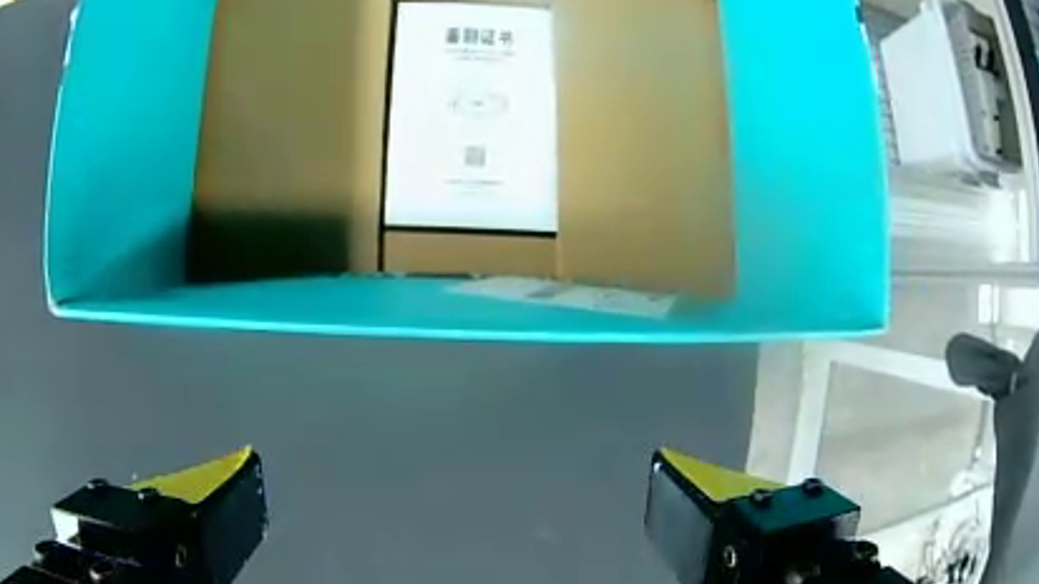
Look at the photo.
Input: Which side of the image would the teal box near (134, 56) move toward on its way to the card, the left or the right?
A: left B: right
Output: B: right
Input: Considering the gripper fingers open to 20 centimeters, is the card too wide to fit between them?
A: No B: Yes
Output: A: No
